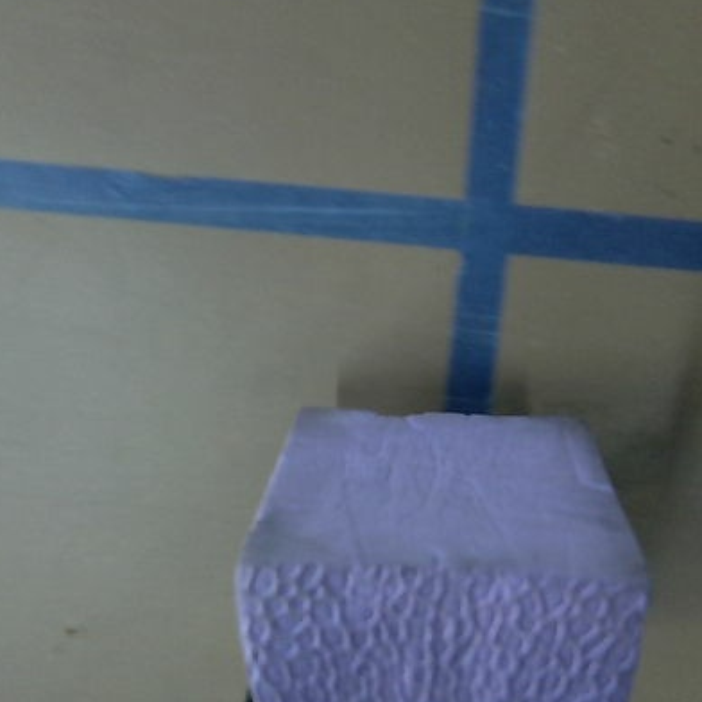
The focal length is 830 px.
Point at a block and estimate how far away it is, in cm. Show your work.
Position in the image: (441, 588)
Endpoints: (239, 623), (643, 623)
Size in pixels = 643 - 239 = 404 px
Physical size ~ 5.9 cm
Depth = focal length * physical size / size in pixels = 830 * 5.9 / 404 = 12.1 cm
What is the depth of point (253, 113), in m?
0.17
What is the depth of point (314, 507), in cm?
13.2
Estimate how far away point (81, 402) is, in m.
0.19
